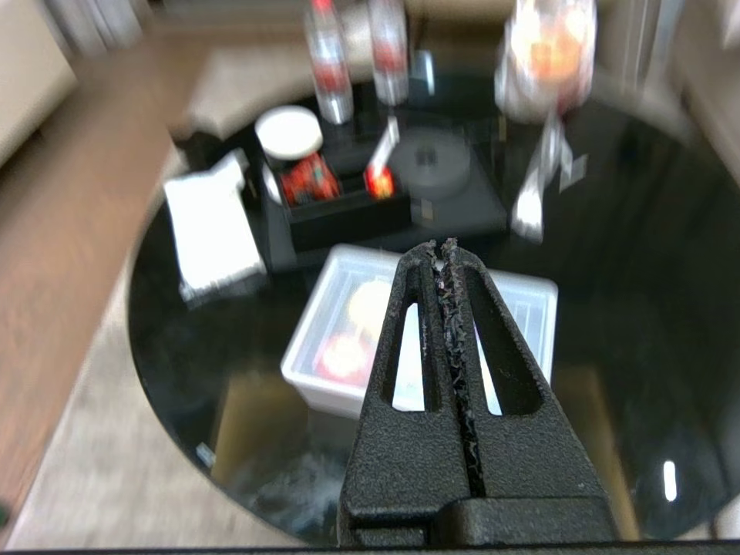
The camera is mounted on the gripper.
1. As seen in the photo, which lies farther from the camera: the spot at pixel <156, 336> or the spot at pixel <602, 169>?
the spot at pixel <602, 169>
2. How far is the spot at pixel <531, 146> from me, looking through this camera?
816 mm
3. Which is further off, the spot at pixel <148, 181> or the spot at pixel <721, 109>?
the spot at pixel <148, 181>
4. Along the viewing direction, how far away is the spot at pixel <153, 465>?
944 mm
5. I want to know how far the spot at pixel <338, 163> is from the spot at pixel <721, 109>.
1081 mm
6. Straight-line distance, the spot at pixel <531, 146> to the spot at pixel <602, 169>?
120 mm
7. distance from camera to the spot at pixel <338, 163>?
728 mm
